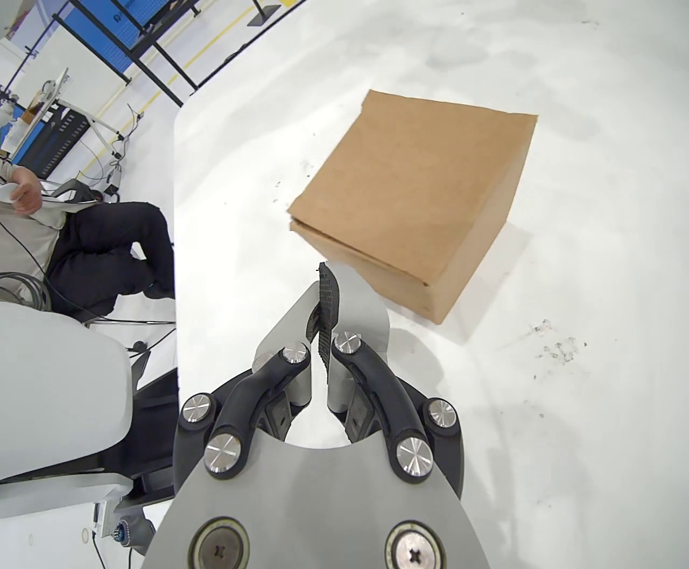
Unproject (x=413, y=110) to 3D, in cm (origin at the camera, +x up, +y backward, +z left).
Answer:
(8.7, -12.8, -4.4)

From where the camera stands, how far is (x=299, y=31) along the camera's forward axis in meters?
0.371

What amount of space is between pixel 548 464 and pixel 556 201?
147mm

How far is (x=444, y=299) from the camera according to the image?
0.132m

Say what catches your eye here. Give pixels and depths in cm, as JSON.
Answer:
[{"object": "carton", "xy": [414, 210], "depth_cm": 11.3}]

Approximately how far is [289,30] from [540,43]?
1.200 feet

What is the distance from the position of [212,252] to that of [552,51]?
362 mm

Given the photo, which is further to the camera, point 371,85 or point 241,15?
point 241,15

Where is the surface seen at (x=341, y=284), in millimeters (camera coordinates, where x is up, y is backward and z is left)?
(-2, -109, -5)

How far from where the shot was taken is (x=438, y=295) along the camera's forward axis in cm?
11.7

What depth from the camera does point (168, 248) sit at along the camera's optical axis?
3.235ft

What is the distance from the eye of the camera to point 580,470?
11.0cm

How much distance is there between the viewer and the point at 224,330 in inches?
9.50

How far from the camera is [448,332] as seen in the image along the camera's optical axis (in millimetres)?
157

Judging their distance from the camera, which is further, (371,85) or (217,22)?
(217,22)

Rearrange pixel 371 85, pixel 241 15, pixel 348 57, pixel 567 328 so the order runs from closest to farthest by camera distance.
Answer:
pixel 567 328, pixel 371 85, pixel 348 57, pixel 241 15

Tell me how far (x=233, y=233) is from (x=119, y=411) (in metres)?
0.256

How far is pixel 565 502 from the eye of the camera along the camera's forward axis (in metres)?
0.109
